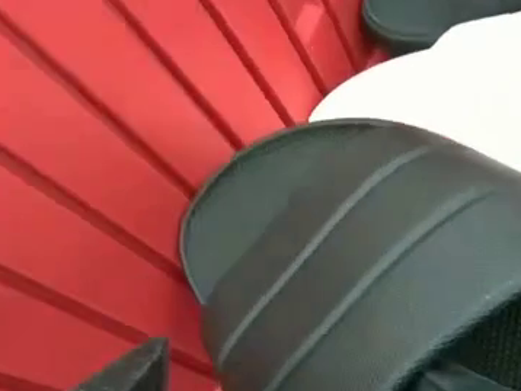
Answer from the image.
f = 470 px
**Question:** In the wrist-mounted camera's picture, how far above or below the tool's aim does the black slide located at (446, 314) appear in centimetres?
**Answer:** 1.7 centimetres up.

**Question:** lateral offset of the black slide located at (446, 314) from the gripper fingers in centimetres?
**Answer:** Probably 3.2 centimetres to the right.

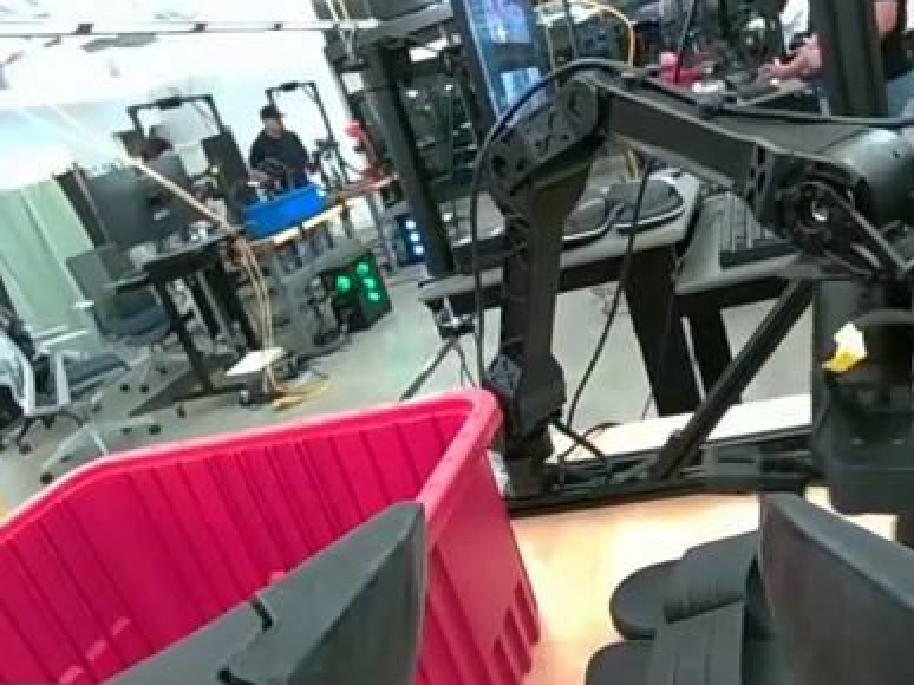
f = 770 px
**Question:** In the wrist-mounted camera's picture, how far above or below the tool's aim does the black slide located at (690, 679) appear in centimetres?
**Answer:** 26.8 centimetres down.

**Question:** lateral offset of the black slide located at (690, 679) from the gripper fingers in centimetres?
**Answer:** Probably 9.5 centimetres to the right.

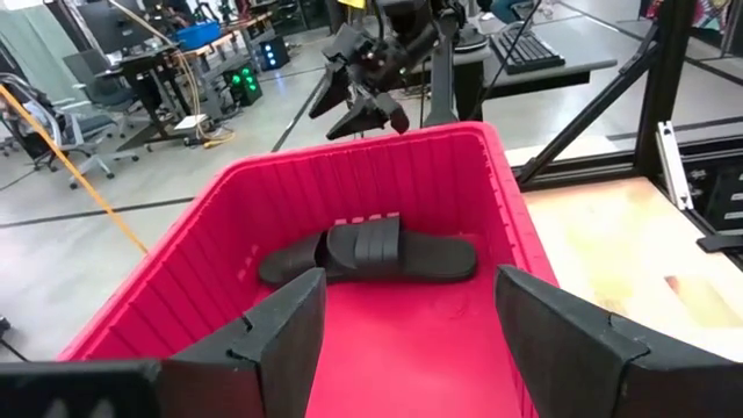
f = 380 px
**Question:** lateral offset of the black slide located at (367, 251) from the gripper fingers in centimetres?
**Answer:** Probably 2.2 centimetres to the left.

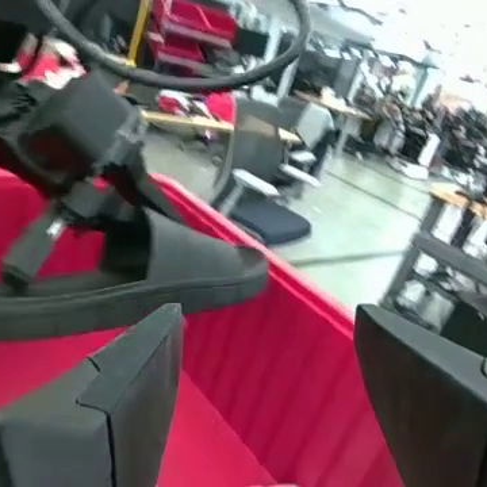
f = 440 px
**Question:** lateral offset of the black slide from the gripper fingers in centimetres?
**Answer:** Probably 5.0 centimetres to the left.

